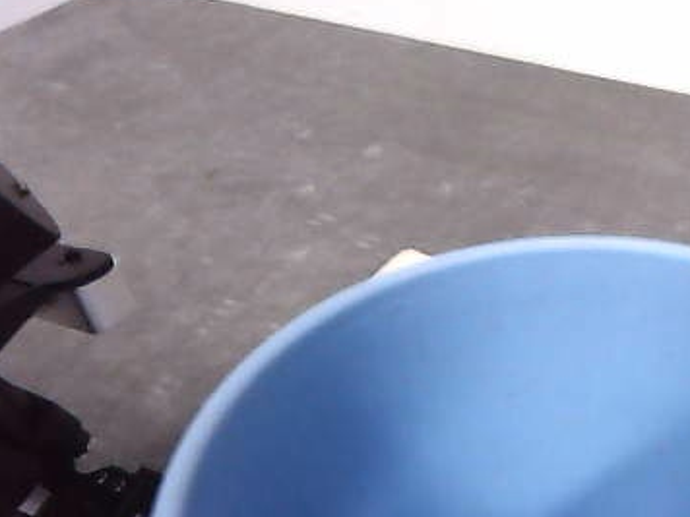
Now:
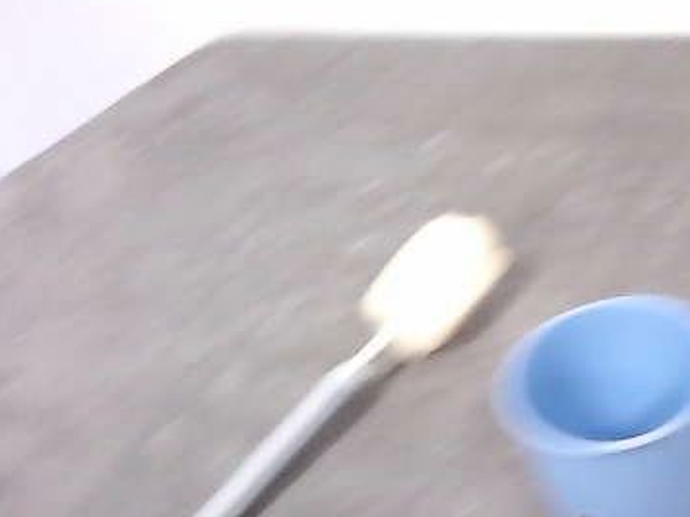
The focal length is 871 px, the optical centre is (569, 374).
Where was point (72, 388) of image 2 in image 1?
out of view
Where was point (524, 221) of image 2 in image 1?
hidden
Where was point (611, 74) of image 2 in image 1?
[558, 110]
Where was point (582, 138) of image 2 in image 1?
[531, 174]
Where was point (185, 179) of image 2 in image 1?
[79, 143]
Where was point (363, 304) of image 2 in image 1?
hidden
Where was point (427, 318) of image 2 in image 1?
hidden
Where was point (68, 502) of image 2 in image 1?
out of view
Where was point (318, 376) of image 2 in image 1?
hidden
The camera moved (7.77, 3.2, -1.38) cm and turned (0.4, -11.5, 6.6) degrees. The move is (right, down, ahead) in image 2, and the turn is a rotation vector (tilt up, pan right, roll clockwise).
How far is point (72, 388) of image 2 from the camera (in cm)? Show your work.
Same point in image 1: out of view, so can't triangulate
Depth by eye ≈ 56.6 cm
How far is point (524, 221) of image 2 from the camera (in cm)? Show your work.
Same point in image 1: hidden, so can't triangulate
Depth by eye ≈ 61.0 cm
